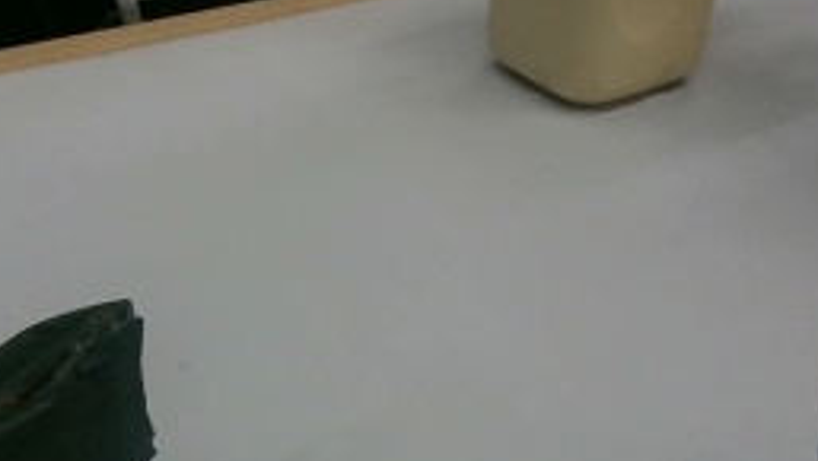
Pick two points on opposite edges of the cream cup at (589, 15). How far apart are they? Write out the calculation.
Physical span ≈ 9.6 cm
Edges: (491, 15), (711, 15)
Span in the image = 711 − 491 = 220 px
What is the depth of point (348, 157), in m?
0.281
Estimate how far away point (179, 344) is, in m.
0.202
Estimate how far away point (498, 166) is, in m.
0.274
